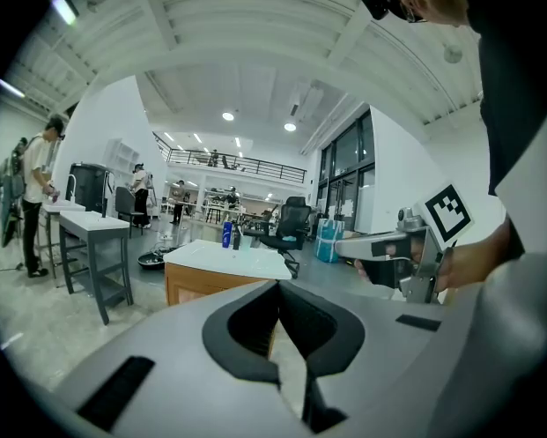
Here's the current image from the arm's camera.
Operator: How far away from the viewer does the spot at pixel 183,295 sit?
1. 0.34 m
2. 0.51 m
3. 0.23 m
4. 0.77 m
Robot: 2
Operator: How far away from the viewer does the spot at pixel 272,119 sit?
1. 8.71 m
2. 5.07 m
3. 14.96 m
4. 2.95 m
Robot: 2
Operator: How far away from the viewer does the spot at pixel 309,281 sit?
1. 1.57 m
2. 2.82 m
Robot: 1
Operator: How far away from the viewer does the spot at pixel 236,119 sit?
1. 5.17 m
2. 2.44 m
Robot: 1
Operator: How far away from the viewer does the spot at pixel 331,141 sit?
1. 2.82 m
2. 4.82 m
Robot: 2
